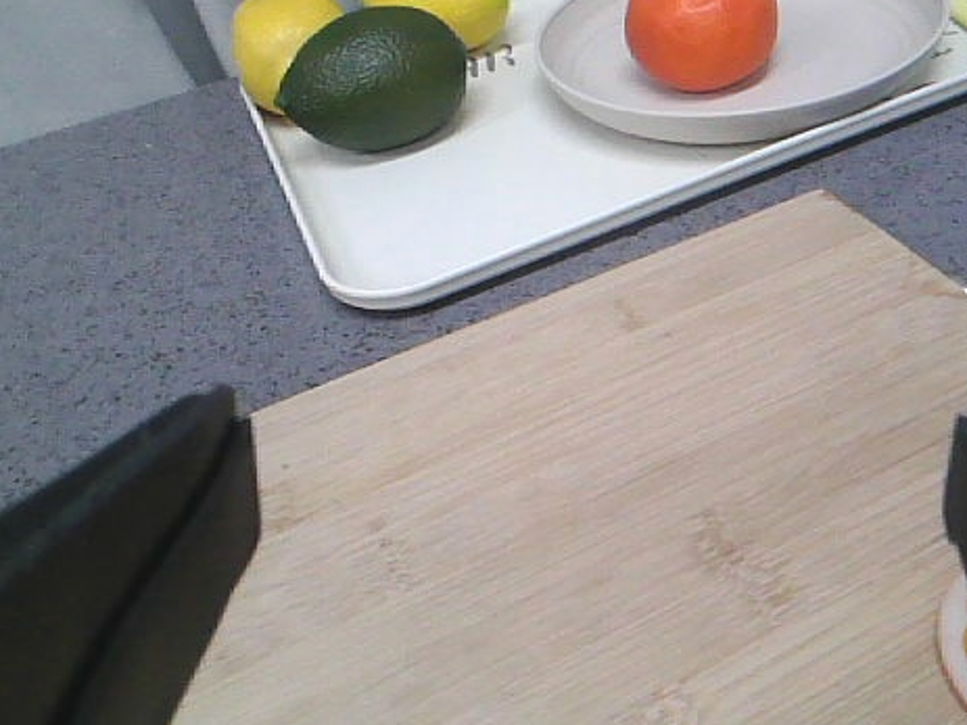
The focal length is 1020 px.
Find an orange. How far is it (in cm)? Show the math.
Location: (702, 15)
Endpoints: (625, 20), (775, 20)
Apparent size = 775 - 625 = 150 px
True size ≈ 6.8 cm
Depth = focal length · true size / apparent size = 1020 · 6.8 / 150 = 46.2 cm
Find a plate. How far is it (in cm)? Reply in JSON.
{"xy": [863, 15], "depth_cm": 53.3}
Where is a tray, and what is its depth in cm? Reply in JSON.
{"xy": [404, 228], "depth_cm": 42.9}
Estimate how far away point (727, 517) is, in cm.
26.9
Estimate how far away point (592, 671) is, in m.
0.24
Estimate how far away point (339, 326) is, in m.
0.38
